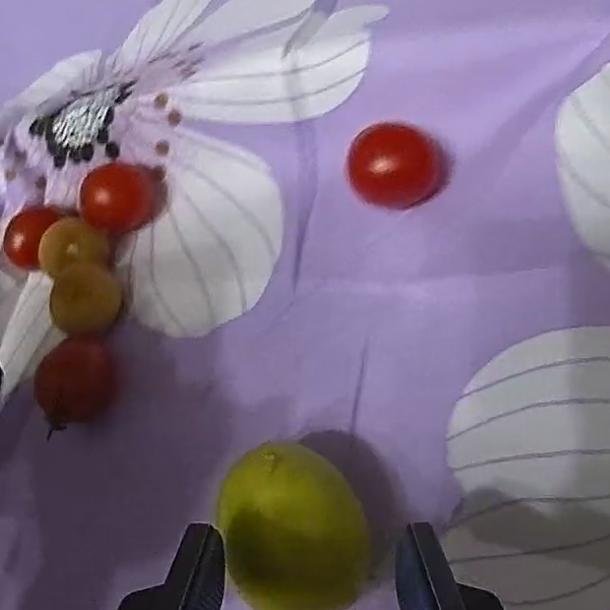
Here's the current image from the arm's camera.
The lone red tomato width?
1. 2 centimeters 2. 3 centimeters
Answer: 2
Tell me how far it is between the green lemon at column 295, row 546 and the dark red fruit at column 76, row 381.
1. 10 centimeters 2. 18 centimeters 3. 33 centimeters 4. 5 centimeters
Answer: 1
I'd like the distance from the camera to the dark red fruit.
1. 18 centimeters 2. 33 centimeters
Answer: 1
